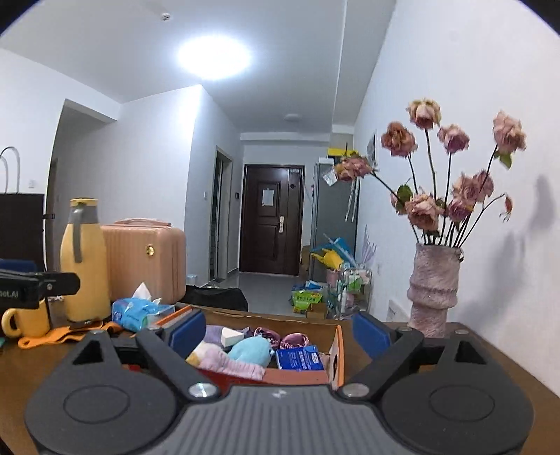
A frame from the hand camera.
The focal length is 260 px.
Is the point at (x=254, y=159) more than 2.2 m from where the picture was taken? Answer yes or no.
Yes
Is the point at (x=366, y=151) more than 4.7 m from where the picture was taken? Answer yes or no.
No
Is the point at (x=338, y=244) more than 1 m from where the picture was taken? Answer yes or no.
Yes
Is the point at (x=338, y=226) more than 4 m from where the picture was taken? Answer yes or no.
No
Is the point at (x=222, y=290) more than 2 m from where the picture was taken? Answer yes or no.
No
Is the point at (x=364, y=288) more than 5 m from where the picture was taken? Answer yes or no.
No
